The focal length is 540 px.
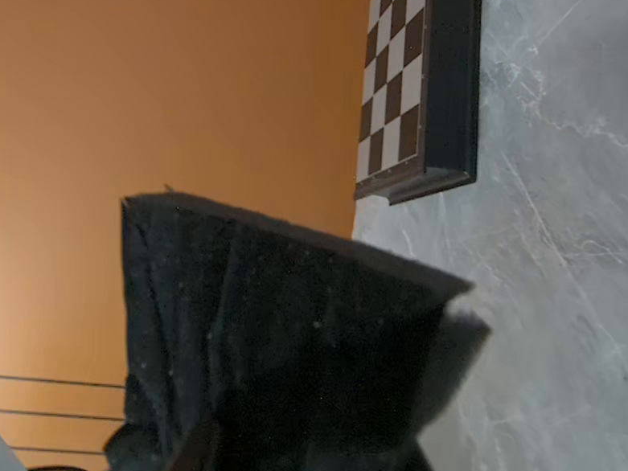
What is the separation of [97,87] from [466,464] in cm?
51.7

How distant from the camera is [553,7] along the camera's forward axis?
29.5cm

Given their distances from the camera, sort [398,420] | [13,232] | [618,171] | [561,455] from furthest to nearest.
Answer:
[13,232] > [561,455] > [618,171] > [398,420]

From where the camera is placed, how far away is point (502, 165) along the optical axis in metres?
0.337

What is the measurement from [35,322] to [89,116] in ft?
0.753

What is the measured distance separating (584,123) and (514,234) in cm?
7.6

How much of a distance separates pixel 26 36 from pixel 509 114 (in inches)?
21.27

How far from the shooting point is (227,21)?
62.7 centimetres

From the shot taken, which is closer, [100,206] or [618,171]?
[618,171]

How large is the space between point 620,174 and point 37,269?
0.600 m

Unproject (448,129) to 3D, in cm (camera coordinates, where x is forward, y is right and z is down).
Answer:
(36.8, 9.1, -7.0)

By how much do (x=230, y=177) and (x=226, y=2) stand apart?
19.9 cm

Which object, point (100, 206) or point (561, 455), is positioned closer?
point (561, 455)

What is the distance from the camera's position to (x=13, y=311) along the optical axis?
24.90 inches

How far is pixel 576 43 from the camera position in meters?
0.276

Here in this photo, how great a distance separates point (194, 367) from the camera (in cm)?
9.5

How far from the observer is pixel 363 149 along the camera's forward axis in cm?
49.6

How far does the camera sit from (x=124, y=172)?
63.1cm

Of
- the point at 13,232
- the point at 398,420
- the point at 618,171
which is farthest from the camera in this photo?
the point at 13,232

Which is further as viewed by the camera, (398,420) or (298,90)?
(298,90)

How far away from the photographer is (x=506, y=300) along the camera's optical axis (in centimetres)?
32.8

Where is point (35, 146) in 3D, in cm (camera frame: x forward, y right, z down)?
(60.9, -32.3, -9.9)

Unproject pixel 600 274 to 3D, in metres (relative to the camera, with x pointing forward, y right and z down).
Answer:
(0.256, 0.129, 0.014)
